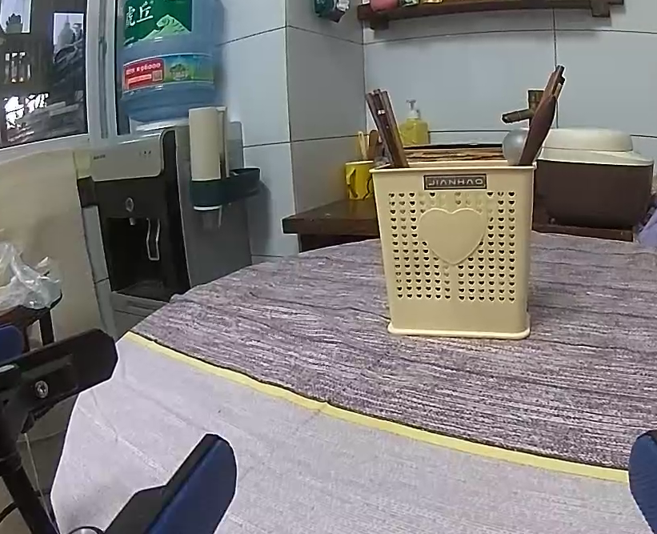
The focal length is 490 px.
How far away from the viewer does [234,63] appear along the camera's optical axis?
1.244m

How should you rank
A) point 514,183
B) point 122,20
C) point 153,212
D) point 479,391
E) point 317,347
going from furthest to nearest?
point 122,20 → point 153,212 → point 317,347 → point 514,183 → point 479,391

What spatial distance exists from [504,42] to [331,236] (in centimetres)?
74.4

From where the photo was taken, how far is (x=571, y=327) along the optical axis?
1.374ft

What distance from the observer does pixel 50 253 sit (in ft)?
3.763

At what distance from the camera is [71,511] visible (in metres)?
0.252

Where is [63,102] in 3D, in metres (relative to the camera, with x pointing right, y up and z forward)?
(-0.796, 0.477, 1.236)

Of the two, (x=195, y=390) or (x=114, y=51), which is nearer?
(x=195, y=390)

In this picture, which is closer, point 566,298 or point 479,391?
point 479,391

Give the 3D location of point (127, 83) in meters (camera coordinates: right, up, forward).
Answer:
(-0.528, 0.459, 1.120)

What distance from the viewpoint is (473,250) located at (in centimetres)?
40.7

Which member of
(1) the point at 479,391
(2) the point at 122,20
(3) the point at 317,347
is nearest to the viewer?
(1) the point at 479,391

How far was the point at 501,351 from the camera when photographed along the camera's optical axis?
0.396 metres

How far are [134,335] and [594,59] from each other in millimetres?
1276

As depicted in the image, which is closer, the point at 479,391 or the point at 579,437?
the point at 579,437

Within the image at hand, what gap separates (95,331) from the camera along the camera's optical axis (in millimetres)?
165

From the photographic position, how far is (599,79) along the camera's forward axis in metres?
1.127

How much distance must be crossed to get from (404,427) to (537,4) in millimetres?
1241

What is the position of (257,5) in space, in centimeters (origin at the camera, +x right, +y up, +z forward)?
(-21.7, 68.3, 116.3)

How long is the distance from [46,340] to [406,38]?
125.8 cm

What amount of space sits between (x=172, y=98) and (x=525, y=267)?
40.33 inches

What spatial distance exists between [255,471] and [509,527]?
0.155 meters

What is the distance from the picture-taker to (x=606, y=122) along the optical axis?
3.770ft
